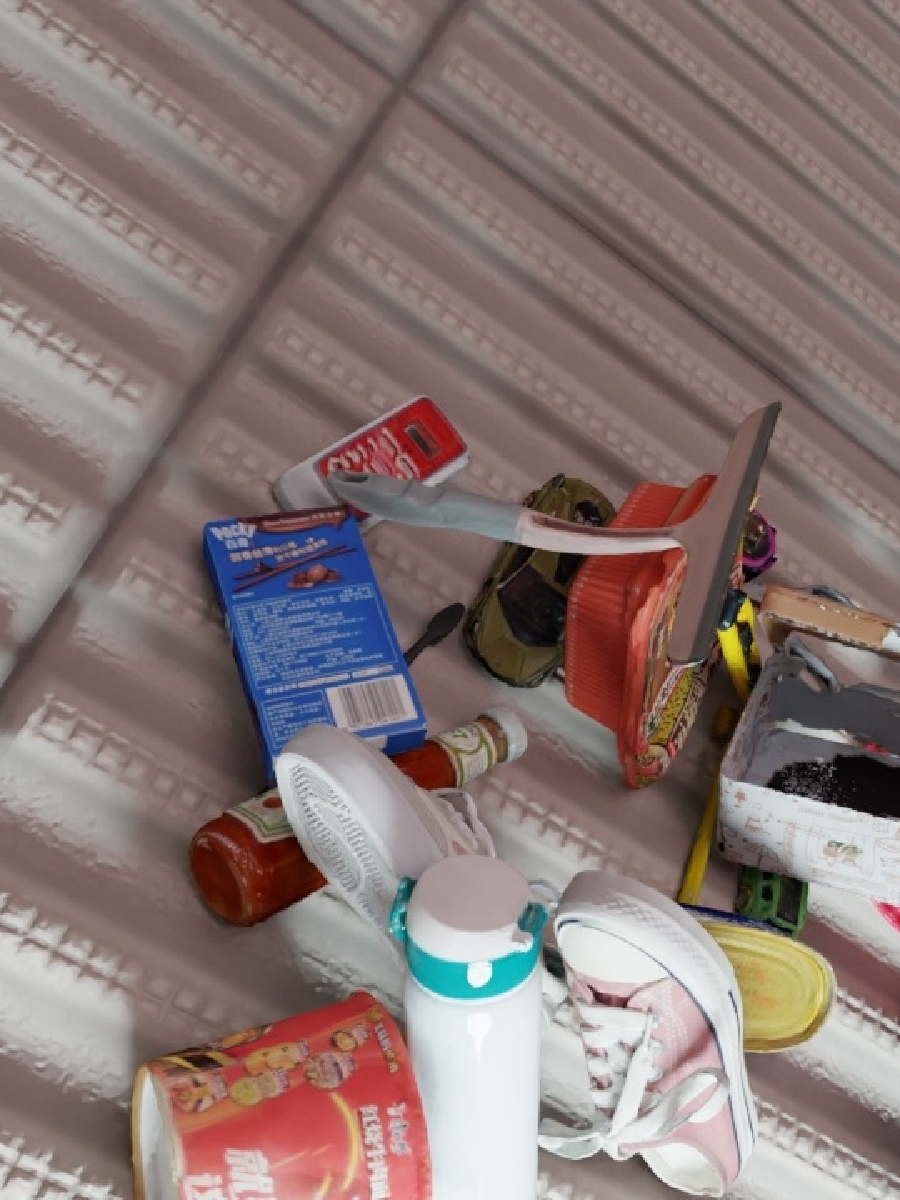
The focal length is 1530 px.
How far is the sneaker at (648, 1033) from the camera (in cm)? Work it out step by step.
Opposite edges: (660, 892), (660, 1181)
Actual span across the line of sight ≈ 15.4 cm
Span in pixels = 1181 − 892 = 289 px
Depth = focal length × actual span ÷ span in pixels = 1530 × 15.4 ÷ 289 = 81.5 cm
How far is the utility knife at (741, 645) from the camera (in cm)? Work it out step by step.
Opposite edges: (733, 588), (743, 703)
Actual span across the line of sight ≈ 7.5 cm
Span in pixels = √((743 − 733)² + (703 − 588)²) = 115 px
Depth = focal length × actual span ÷ span in pixels = 1530 × 7.5 ÷ 115 = 99.8 cm
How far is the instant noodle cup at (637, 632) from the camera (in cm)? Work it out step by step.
Opposite edges: (639, 484), (643, 787)
Actual span across the line of sight ≈ 19.0 cm
Span in pixels = √((643 − 639)² + (787 − 484)²) = 303 px
Depth = focal length × actual span ÷ span in pixels = 1530 × 19.0 ÷ 303 = 95.9 cm
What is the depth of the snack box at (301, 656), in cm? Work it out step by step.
Opposite edges: (313, 509), (384, 753)
Actual span across the line of sight ≈ 14.0 cm
Span in pixels = √((384 − 313)² + (753 − 509)²) = 254 px
Depth = focal length × actual span ÷ span in pixels = 1530 × 14.0 ÷ 254 = 84.3 cm
